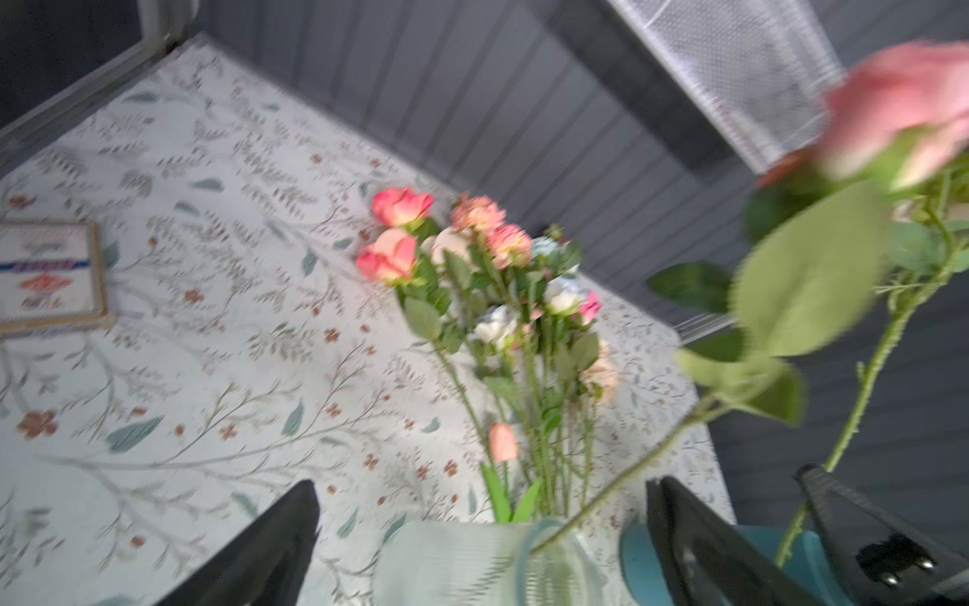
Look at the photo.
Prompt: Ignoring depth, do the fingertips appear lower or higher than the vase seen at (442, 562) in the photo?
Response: Higher.

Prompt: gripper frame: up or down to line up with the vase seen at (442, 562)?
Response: Down.

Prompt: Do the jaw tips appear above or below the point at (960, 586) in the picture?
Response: Above.

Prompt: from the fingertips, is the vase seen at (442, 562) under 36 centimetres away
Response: Yep.

